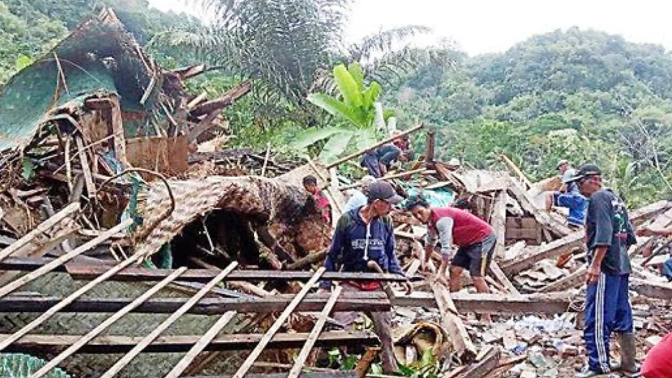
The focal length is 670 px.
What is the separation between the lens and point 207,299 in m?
2.99

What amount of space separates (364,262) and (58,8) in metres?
24.3

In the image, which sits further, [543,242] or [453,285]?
[543,242]

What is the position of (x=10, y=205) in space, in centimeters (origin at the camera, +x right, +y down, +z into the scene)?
(-248, 13, 500)

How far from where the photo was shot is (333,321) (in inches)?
141

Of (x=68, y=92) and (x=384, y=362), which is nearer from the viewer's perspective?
(x=384, y=362)

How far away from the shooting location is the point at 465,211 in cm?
688

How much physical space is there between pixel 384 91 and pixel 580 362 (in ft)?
54.3

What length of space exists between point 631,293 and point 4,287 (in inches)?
234

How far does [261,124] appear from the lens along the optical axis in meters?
14.8

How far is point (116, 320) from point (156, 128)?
5.43 m

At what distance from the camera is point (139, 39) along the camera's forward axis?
21.5 m

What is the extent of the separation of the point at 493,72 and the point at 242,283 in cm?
3195

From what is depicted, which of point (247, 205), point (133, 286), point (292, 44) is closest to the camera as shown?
point (133, 286)

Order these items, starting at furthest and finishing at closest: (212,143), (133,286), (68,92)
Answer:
(212,143)
(68,92)
(133,286)

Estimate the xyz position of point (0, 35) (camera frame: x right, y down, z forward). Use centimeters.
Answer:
(-1000, -458, 1948)

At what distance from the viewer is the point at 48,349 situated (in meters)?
2.55

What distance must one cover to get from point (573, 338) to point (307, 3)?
466 inches

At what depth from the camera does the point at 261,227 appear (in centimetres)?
568

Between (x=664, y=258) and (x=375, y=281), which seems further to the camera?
(x=664, y=258)

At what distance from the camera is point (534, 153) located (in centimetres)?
1999

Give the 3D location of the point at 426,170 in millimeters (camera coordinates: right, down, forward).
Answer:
(1444, -301, 10679)

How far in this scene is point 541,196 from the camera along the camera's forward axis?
10669 mm
